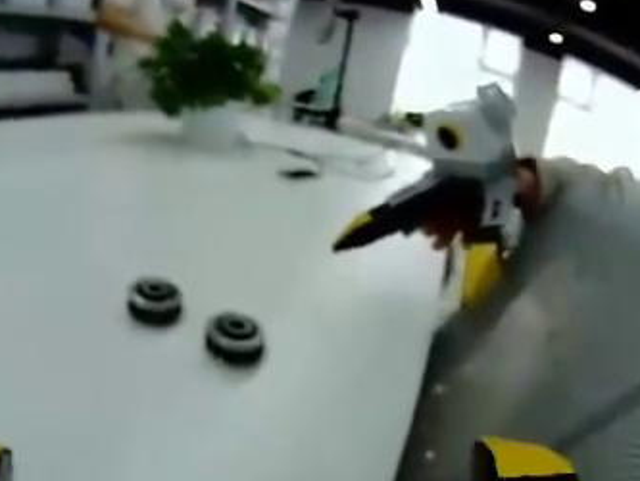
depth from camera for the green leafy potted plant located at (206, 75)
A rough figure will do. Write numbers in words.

eighty-five centimetres

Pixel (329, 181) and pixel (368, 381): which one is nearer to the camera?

pixel (368, 381)

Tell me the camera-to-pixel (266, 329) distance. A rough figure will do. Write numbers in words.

thirty-two centimetres

